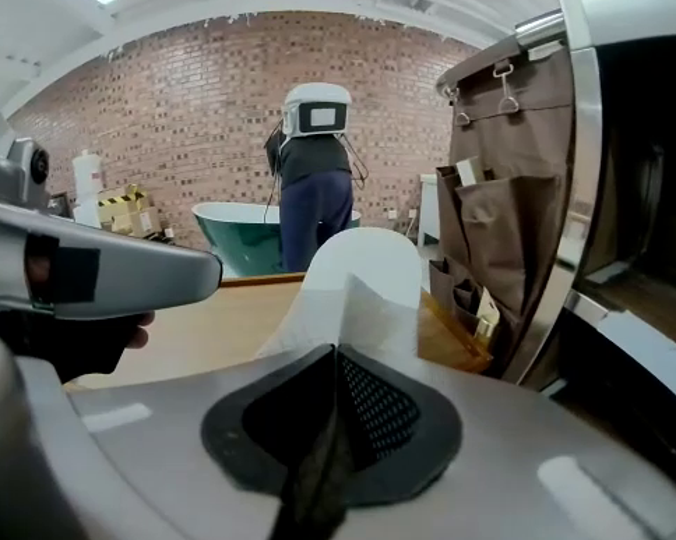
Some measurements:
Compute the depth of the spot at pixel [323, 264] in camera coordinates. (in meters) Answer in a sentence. The depth is 0.21 m.
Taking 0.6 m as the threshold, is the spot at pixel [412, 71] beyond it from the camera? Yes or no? yes
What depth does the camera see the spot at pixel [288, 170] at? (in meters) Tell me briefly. Approximately 0.90 m.
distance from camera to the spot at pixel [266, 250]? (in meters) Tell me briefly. 1.34 m from the camera.
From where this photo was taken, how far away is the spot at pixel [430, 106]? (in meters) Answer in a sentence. Its depth is about 1.67 m.
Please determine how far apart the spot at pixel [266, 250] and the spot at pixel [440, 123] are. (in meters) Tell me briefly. ~2.14 m
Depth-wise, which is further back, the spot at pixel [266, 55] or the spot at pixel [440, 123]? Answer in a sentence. The spot at pixel [440, 123] sits farther back.
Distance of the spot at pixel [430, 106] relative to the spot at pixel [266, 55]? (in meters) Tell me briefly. Roughly 1.68 m in a straight line.
